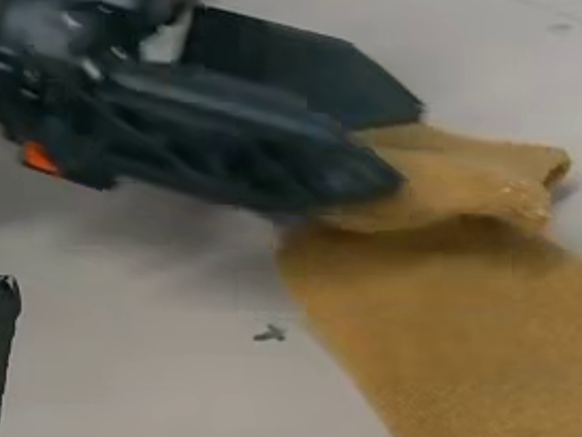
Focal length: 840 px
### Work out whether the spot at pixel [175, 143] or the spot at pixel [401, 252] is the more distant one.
spot at pixel [401, 252]

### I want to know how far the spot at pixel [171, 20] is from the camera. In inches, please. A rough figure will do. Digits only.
9

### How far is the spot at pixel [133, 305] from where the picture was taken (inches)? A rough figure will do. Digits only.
10

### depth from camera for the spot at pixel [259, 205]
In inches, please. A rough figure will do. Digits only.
8

